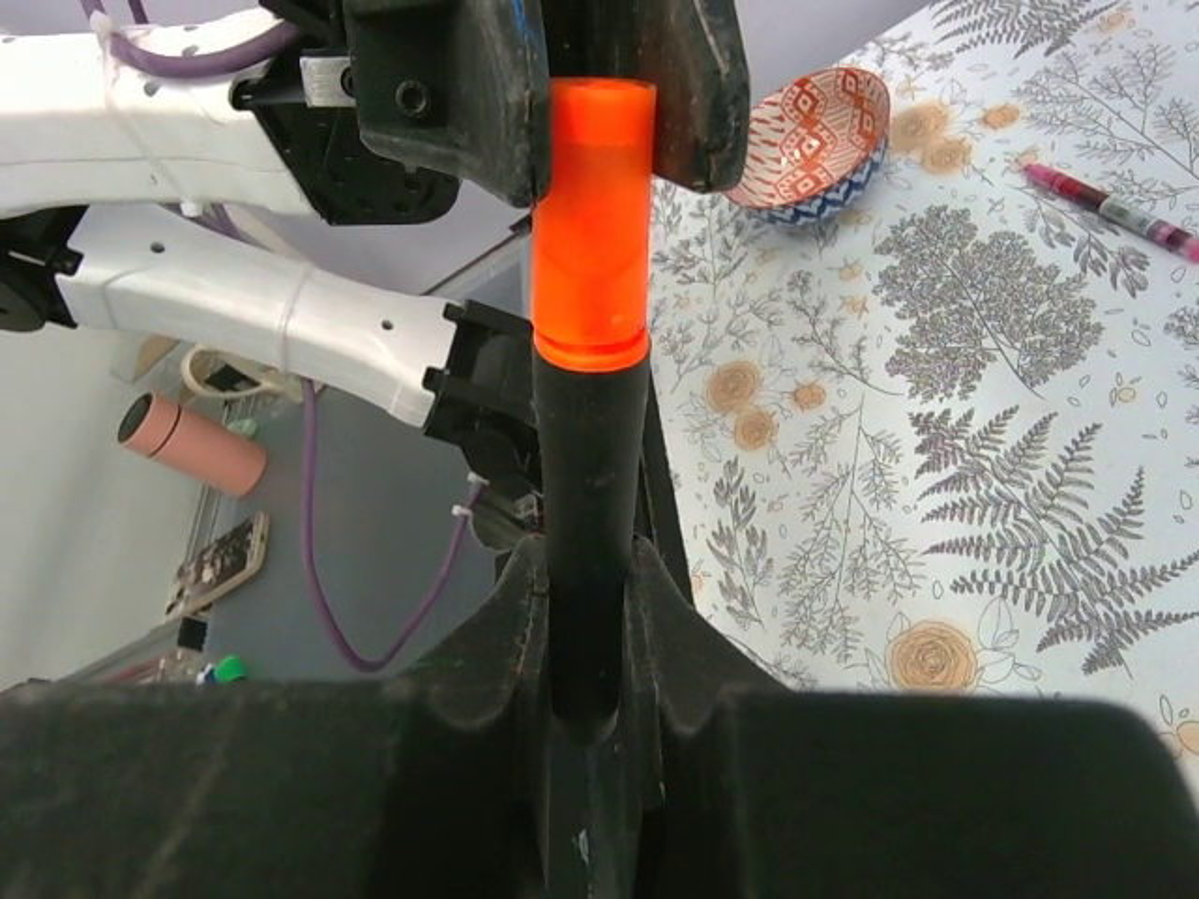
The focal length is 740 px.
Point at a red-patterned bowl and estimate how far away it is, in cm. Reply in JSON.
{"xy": [817, 132], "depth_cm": 51.7}
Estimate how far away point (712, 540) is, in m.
0.443
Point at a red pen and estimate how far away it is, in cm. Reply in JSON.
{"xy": [1151, 223], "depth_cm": 37.0}
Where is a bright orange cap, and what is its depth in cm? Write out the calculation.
Pixel: (592, 216)
Edges: (587, 369), (596, 79)
Apparent span = √((596 − 587)² + (369 − 79)²) = 290 px
Physical span ≈ 3.3 cm
Distance = focal length × physical span ÷ apparent span = 740 × 3.3 ÷ 290 = 8.4 cm
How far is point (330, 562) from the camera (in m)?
0.660
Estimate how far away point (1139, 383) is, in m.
0.347
